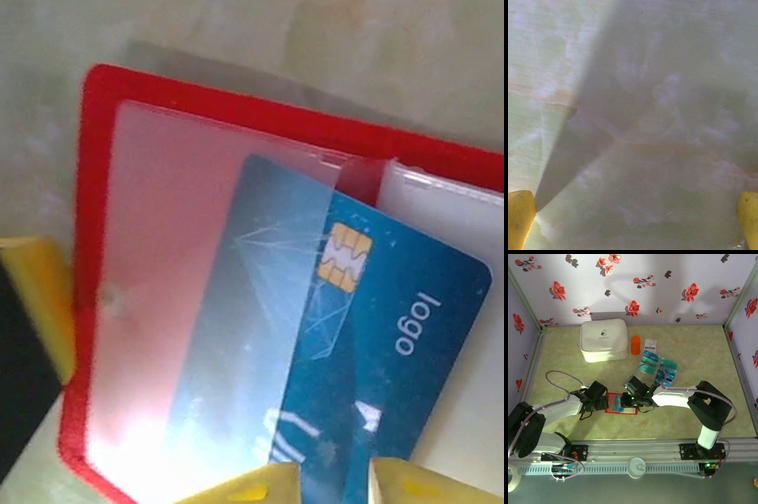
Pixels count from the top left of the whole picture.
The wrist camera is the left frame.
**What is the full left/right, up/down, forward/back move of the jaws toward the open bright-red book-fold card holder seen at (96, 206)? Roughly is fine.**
Left by 60 mm, up by 25 mm, forward by 69 mm

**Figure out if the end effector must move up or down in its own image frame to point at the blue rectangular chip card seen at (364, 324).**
Up

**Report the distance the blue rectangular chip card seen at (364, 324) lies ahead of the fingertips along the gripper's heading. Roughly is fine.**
Approx. 24 mm

